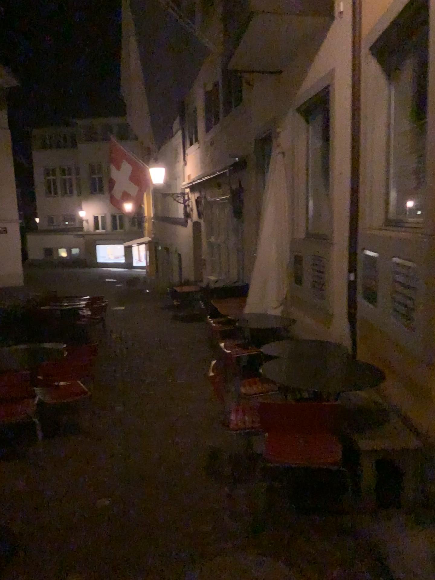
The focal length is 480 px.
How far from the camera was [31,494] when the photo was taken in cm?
320

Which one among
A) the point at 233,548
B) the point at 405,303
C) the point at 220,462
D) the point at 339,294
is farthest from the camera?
the point at 339,294

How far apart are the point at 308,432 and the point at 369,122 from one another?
8.29ft

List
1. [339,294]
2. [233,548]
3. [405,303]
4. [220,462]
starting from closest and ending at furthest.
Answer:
[233,548]
[405,303]
[220,462]
[339,294]

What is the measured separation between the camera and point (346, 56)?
4422mm

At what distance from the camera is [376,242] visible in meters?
3.68

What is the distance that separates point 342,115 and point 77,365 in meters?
3.32

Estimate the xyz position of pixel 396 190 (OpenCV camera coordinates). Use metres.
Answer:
(1.36, -0.71, 3.66)

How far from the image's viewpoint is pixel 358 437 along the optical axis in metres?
2.86

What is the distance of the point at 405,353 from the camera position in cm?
307

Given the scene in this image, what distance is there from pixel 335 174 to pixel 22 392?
11.3ft

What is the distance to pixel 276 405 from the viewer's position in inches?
100

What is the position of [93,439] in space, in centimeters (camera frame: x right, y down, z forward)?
(-106, 133, 414)

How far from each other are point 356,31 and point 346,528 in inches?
152

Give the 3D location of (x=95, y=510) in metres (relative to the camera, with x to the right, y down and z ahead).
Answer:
(-0.75, 1.41, 3.01)

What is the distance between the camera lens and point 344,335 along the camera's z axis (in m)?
4.79

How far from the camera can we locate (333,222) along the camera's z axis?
488cm

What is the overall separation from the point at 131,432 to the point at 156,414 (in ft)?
1.54

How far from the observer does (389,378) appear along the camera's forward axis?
136 inches

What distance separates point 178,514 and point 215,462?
688 millimetres

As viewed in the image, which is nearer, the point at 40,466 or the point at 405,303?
the point at 405,303

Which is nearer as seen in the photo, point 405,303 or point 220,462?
point 405,303
